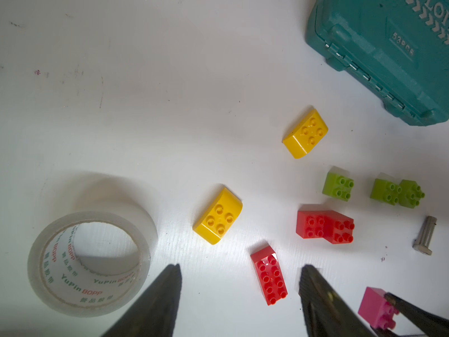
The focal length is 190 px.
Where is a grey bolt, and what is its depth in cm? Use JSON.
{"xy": [425, 234], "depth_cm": 33.6}
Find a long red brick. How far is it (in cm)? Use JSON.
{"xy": [269, 278], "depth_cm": 24.5}
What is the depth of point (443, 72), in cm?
25.3
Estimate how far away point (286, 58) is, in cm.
24.9
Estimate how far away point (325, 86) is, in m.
0.267
